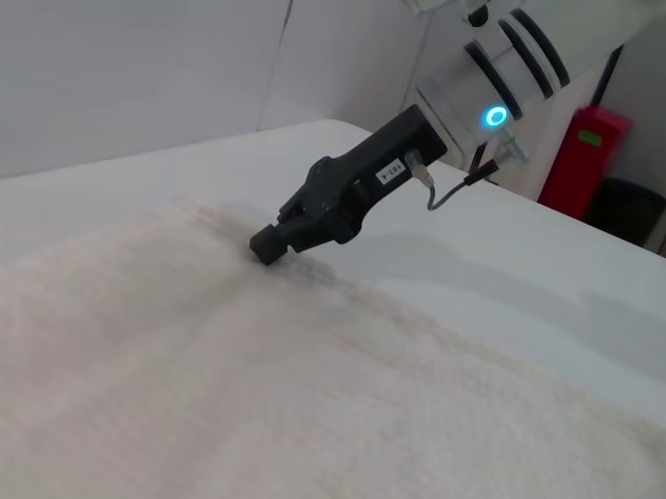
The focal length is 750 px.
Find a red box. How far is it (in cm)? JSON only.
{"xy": [599, 130], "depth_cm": 254.7}
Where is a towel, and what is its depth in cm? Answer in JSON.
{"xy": [173, 369], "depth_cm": 37.9}
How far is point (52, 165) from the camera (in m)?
0.56
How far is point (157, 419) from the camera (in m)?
0.34
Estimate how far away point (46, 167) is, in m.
0.55
